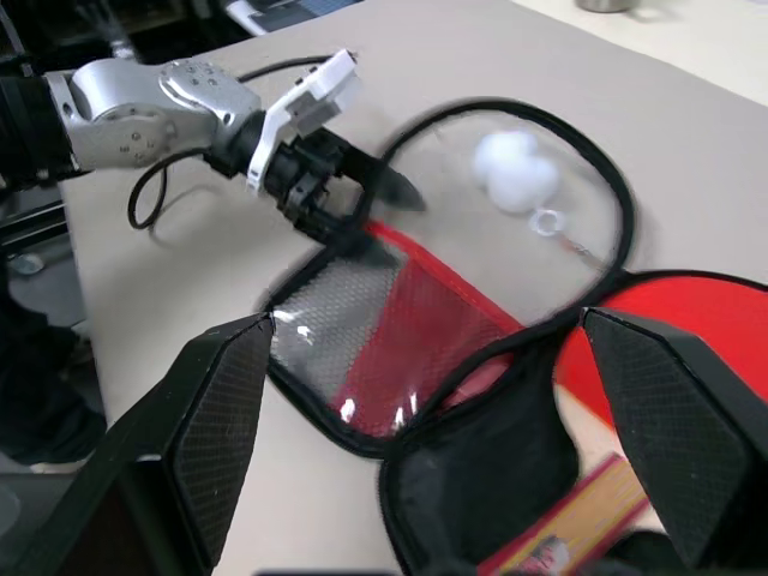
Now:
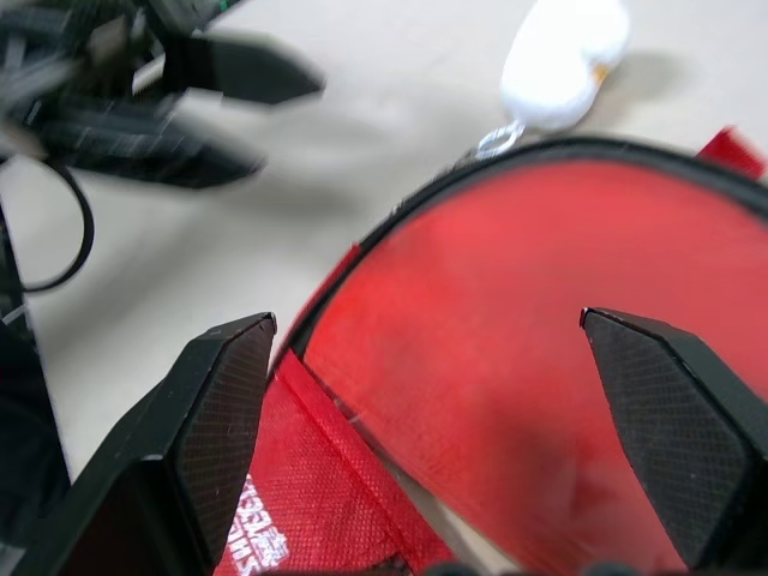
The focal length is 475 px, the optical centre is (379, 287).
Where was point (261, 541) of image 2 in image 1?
hidden
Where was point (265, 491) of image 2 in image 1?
hidden
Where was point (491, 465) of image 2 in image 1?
[361, 424]
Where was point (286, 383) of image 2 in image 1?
hidden
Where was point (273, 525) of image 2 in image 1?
hidden
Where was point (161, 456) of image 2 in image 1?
on the gripper
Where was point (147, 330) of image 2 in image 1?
[159, 284]
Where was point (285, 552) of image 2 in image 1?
hidden
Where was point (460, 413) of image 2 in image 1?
[354, 392]
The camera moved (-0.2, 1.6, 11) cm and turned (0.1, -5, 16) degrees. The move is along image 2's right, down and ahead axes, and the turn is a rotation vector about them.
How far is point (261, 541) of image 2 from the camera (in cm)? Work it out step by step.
Match in image 1: hidden, so can't triangulate
Depth ≈ 14.4 cm
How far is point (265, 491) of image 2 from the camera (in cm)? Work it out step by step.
Match in image 1: hidden, so can't triangulate
Depth ≈ 15.5 cm
